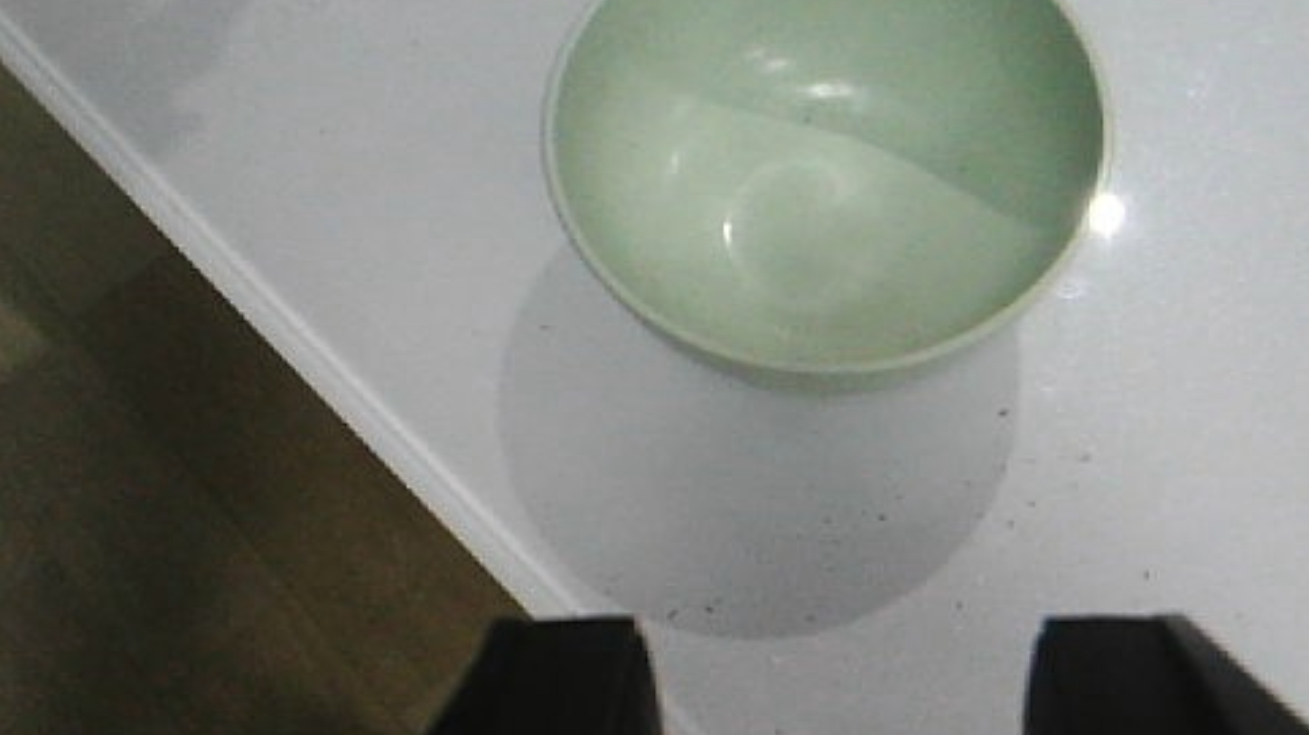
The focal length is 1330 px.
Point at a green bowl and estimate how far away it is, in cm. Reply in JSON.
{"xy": [827, 131], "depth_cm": 36.1}
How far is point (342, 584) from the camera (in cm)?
110.7
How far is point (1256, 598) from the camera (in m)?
0.33
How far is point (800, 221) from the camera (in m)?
0.36
